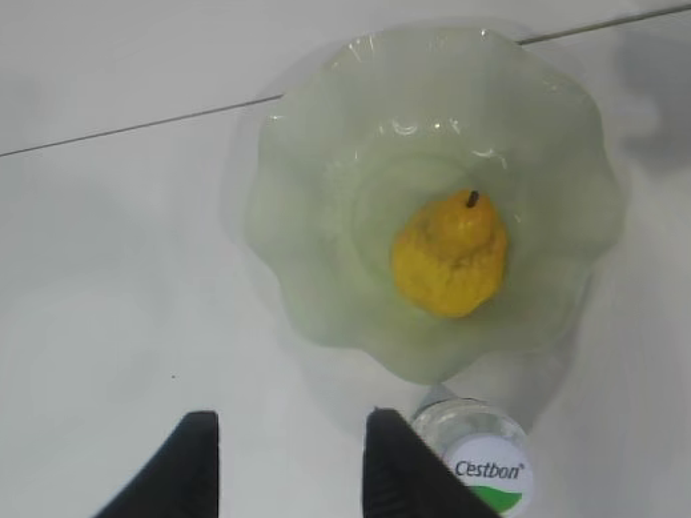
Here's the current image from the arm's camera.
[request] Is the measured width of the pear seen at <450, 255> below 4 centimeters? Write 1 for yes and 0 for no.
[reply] 0
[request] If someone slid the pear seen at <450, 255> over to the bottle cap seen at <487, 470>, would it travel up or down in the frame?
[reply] down
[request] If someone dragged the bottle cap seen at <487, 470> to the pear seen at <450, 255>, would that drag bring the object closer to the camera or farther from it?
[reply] farther
